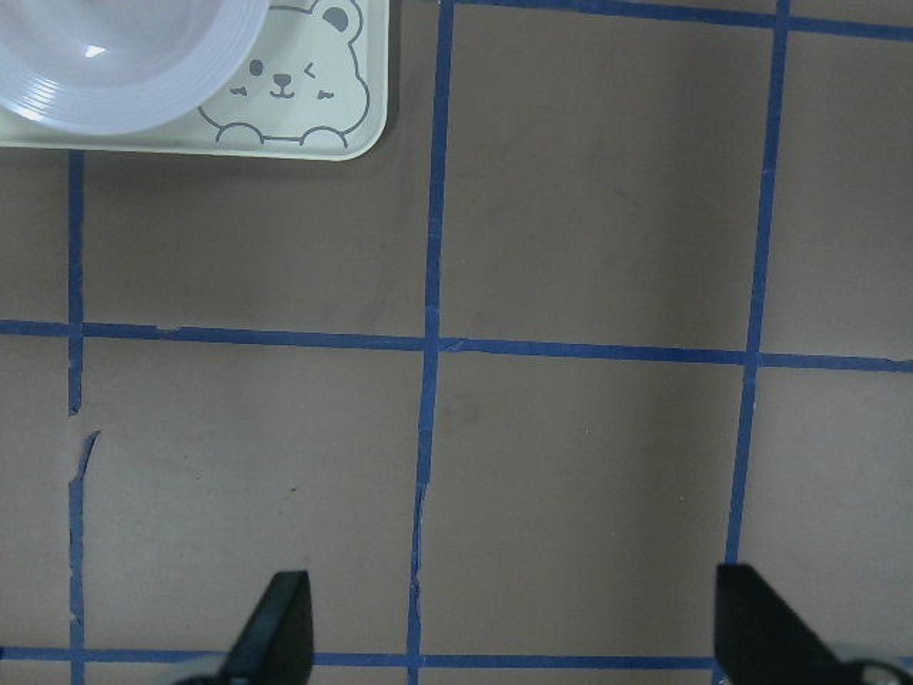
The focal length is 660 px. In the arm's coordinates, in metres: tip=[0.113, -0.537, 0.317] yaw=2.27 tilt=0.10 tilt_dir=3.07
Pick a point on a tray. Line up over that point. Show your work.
Tray: at (305, 99)
Where the gripper would land: (448, 404)
Offset right in the picture ~ -0.093 m
Offset up in the picture ~ 0.211 m
Picture right, in the arm's axes = (cos(yaw), sin(yaw)) = (cos(2.27), sin(2.27)) = (-0.644, 0.765)
Picture up, in the arm's axes = (-sin(yaw), cos(yaw)) = (-0.765, -0.644)
Move = offset right * picture right + offset up * picture up = -0.093 * (-0.644, 0.765) + 0.211 * (-0.765, -0.644) = (-0.102, -0.207) m
New position = tip + move = (0.113, -0.537) + (-0.102, -0.207) = (0.011, -0.744) m
Distance to move = sqrt((-0.102)**2 + (-0.207)**2) = 0.231 m
Already lined up (within 0.02 m)? 0.231 >= 0.02, so no
